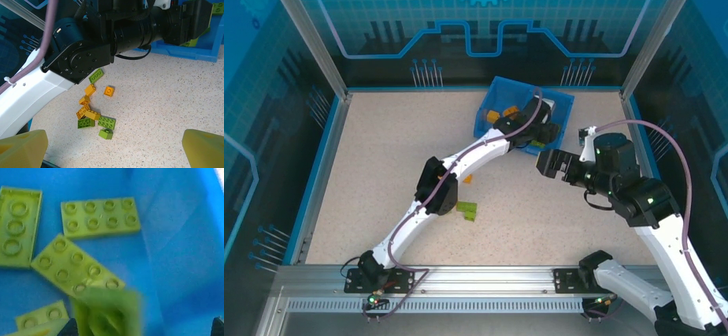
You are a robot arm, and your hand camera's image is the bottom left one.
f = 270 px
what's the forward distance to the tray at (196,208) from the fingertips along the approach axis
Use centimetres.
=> 6.8
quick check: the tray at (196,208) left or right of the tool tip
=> right
